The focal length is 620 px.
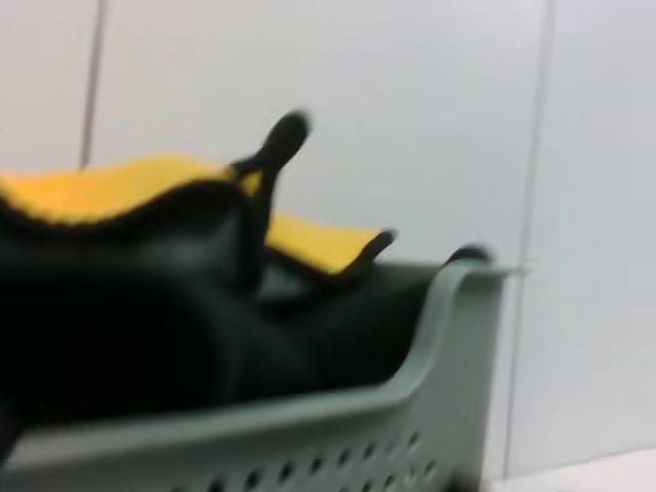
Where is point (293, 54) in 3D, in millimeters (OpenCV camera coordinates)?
(-19, -135, 435)

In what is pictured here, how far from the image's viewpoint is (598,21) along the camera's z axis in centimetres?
59.4

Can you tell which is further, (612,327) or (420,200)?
(612,327)

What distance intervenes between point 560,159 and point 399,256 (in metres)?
0.205

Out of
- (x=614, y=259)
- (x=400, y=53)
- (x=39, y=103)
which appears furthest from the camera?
(x=614, y=259)

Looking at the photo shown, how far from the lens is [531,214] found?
581mm

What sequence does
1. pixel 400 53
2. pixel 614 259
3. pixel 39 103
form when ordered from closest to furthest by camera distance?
pixel 39 103, pixel 400 53, pixel 614 259

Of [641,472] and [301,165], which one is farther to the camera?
[641,472]

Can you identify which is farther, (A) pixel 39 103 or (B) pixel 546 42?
(B) pixel 546 42

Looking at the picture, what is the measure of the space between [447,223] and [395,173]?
0.231ft

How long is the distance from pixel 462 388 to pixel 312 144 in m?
0.273

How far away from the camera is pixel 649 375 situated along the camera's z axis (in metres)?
0.704

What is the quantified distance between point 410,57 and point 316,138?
105 mm

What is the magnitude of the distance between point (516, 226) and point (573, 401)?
0.669 feet

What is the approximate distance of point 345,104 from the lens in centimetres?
46.2

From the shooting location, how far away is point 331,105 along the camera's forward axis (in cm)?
45.6

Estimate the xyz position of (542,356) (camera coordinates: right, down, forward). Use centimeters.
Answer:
(21.5, 10.4, 61.1)

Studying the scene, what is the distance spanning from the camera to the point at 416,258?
0.514 meters

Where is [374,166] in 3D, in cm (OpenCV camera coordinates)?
(4.1, -6.4, 48.3)

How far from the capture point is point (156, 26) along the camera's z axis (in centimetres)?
38.6

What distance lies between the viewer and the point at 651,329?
0.697 meters

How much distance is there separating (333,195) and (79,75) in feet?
0.623

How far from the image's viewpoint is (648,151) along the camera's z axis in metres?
0.660
